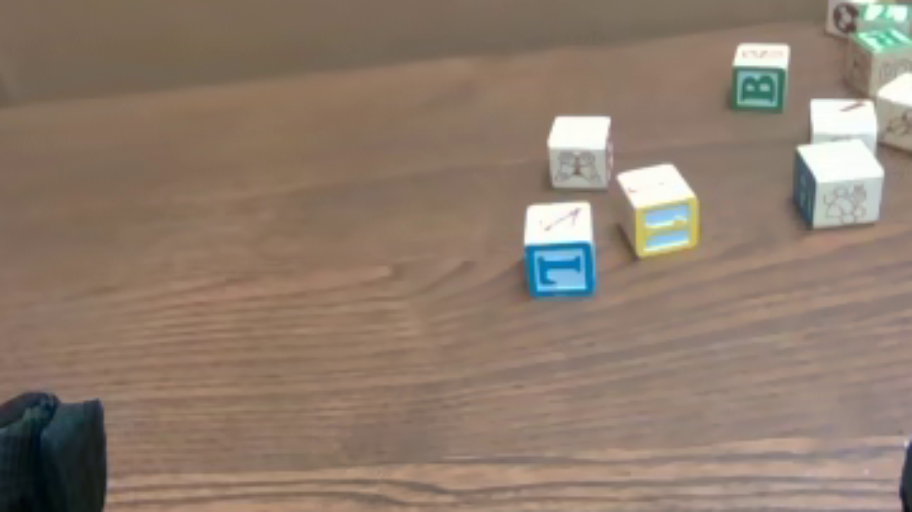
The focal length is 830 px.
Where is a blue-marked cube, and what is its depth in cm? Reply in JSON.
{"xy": [561, 262], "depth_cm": 36.5}
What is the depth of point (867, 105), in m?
0.42
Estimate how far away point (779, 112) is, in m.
0.49
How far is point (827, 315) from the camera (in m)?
0.34
